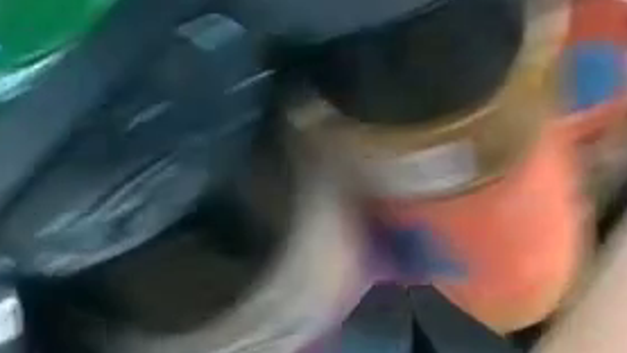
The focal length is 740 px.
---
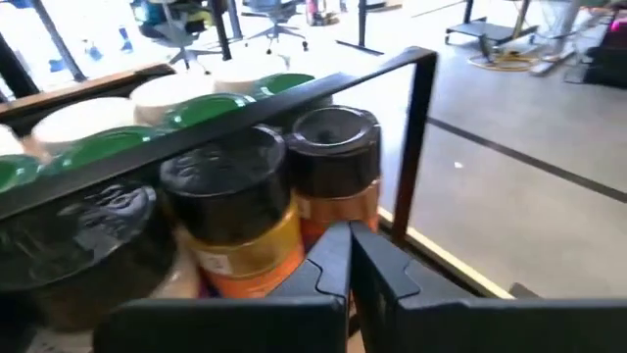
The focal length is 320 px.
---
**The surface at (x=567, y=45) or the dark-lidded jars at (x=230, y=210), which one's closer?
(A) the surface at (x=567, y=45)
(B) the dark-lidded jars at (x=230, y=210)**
(B) the dark-lidded jars at (x=230, y=210)

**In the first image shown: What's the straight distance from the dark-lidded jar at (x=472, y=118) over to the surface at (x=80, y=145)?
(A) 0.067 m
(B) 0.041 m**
(A) 0.067 m

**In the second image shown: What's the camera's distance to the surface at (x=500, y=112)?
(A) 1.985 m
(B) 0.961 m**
(A) 1.985 m

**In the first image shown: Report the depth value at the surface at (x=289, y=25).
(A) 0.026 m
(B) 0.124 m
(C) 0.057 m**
(B) 0.124 m

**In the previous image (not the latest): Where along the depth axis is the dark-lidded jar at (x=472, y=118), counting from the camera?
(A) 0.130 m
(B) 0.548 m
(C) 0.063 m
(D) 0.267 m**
(A) 0.130 m

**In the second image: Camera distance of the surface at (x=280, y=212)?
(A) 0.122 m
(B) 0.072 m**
(A) 0.122 m

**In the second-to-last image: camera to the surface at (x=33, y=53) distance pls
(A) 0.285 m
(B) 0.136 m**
(B) 0.136 m

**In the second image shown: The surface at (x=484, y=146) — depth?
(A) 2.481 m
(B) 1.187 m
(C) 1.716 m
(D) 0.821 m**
(C) 1.716 m

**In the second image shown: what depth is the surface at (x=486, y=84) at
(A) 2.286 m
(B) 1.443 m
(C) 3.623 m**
(A) 2.286 m

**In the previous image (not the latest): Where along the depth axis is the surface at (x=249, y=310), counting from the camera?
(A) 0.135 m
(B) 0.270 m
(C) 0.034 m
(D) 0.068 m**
(A) 0.135 m

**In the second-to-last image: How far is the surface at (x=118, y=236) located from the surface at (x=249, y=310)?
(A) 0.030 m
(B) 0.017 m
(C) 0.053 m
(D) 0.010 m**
(A) 0.030 m

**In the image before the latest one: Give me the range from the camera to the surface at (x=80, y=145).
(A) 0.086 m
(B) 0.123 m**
(B) 0.123 m

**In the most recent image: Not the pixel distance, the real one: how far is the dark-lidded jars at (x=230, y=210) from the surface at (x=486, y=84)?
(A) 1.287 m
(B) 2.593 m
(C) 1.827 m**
(B) 2.593 m

